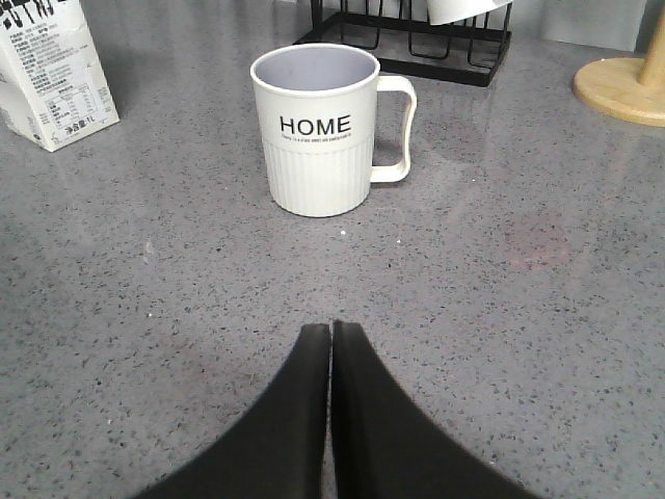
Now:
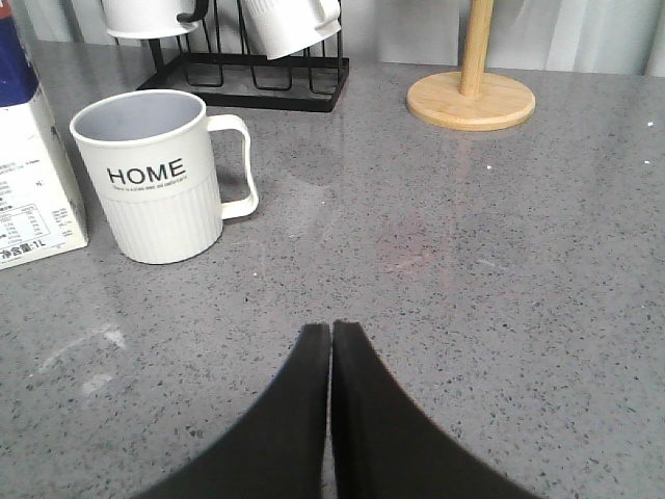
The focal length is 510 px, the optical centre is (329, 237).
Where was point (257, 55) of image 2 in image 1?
[416, 21]
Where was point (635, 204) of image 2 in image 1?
out of view
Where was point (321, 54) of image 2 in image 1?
[483, 25]
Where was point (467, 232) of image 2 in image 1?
[637, 235]
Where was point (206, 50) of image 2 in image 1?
[363, 11]
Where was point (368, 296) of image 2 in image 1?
[518, 285]
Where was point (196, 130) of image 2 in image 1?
[368, 88]
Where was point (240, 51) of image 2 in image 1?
[397, 15]
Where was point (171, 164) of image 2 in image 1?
[340, 120]
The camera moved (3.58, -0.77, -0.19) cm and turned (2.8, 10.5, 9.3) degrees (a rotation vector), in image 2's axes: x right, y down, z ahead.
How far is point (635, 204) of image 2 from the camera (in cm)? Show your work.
Same point in image 1: out of view, so can't triangulate
Estimated depth: about 40.1 cm
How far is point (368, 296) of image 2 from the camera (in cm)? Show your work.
Same point in image 1: (518, 285)
Lens distortion: small
With the camera's turn undone = (518, 285) rotated by (-2.8, -10.5, -9.3) degrees = (425, 285)
Disparity in x = 425 - 368 = 57 px
Pixels from centre = 425 - 329 = 96 px
Depth = (focal length * move right - pixels from centre * move ahead) / disparity = (510 * 3.58 - 96 * (-0.19)) / 57 = (1825.8 - (-18.24)) / 57 = 1844.04 / 57 = 32.4 cm
